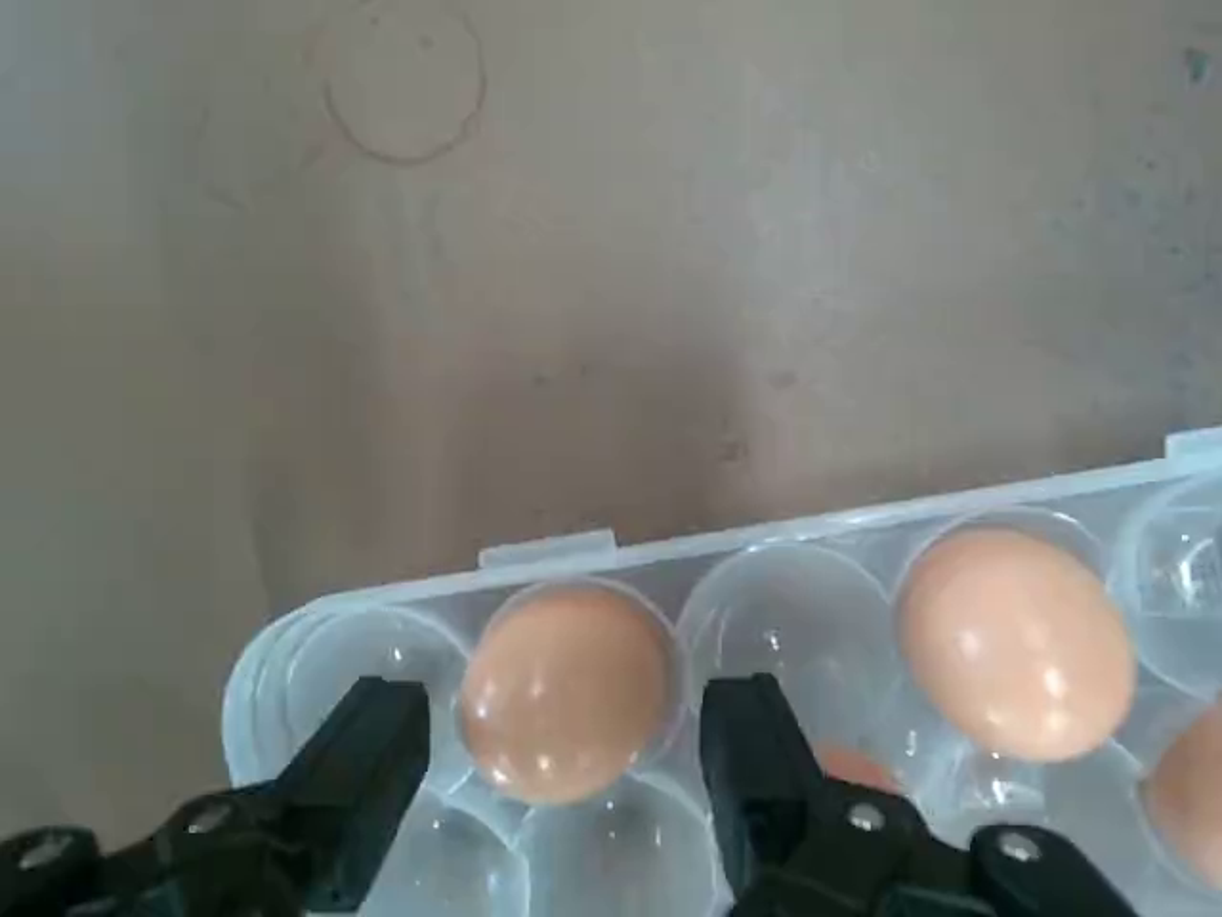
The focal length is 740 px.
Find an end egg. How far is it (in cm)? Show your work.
Pixel: (564, 688)
Endpoints: (565, 587), (565, 801)
Span in pixels = 801 − 587 = 214 px
Real span ≈ 4.2 cm
Depth = focal length × real span / span in pixels = 740 × 4.2 / 214 = 14.5 cm
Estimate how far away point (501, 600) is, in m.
0.17
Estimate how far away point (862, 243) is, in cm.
18.0
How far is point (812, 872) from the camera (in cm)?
8.3
